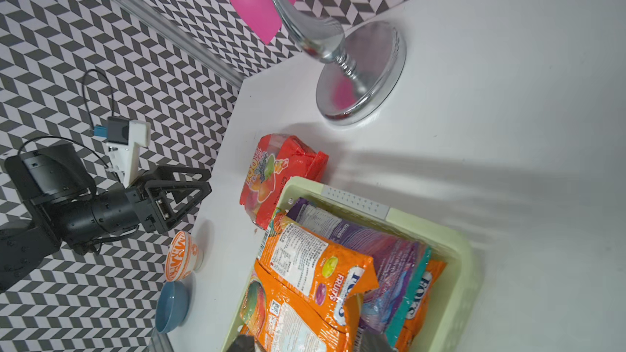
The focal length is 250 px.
Input: Relative to my fingertips, how far to the side is the purple packet seen at (360, 237)? Use mm.
Output: 65 millimeters to the right
Input: Would the gripper still be short of the purple packet seen at (360, 237) after advancing 180 millimeters in the direction it points? Answer yes or no.
Output: no
